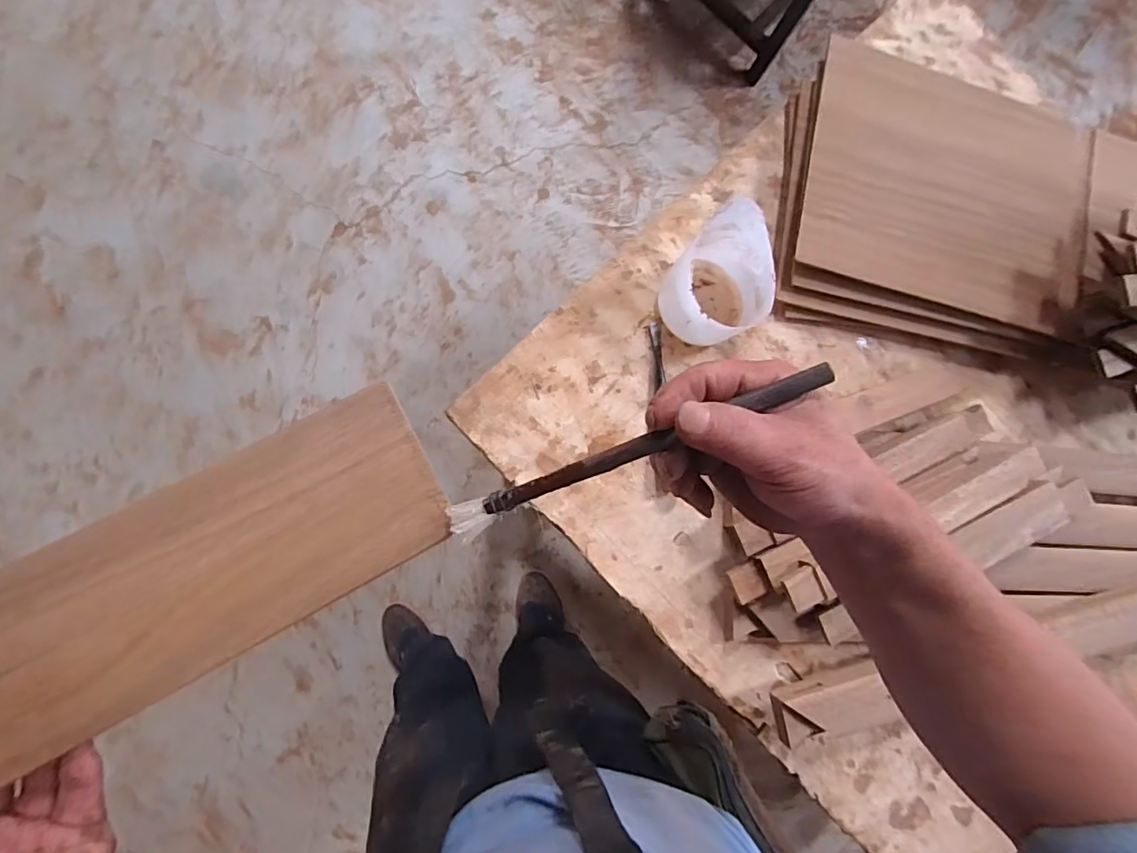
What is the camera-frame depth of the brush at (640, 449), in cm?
26.1
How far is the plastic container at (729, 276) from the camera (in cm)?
51.4
